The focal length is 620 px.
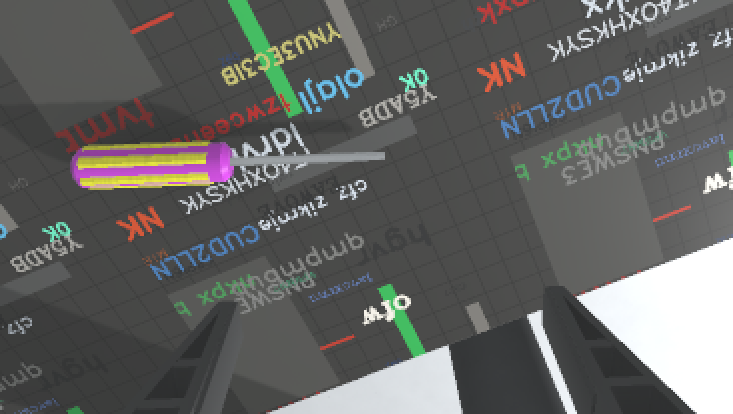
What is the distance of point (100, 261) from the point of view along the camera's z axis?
36.7 centimetres

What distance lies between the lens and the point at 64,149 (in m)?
0.334

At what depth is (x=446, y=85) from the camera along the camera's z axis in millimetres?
321

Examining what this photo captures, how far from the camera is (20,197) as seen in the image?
1.139 feet

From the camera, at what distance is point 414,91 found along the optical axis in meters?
0.322

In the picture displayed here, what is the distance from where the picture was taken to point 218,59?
31.3 cm

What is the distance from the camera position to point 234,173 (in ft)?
1.124

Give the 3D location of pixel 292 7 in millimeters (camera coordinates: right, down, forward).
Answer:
(-37, -100, 301)

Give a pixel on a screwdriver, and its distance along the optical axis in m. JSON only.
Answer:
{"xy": [178, 163], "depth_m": 0.316}

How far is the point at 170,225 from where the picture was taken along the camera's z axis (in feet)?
1.171
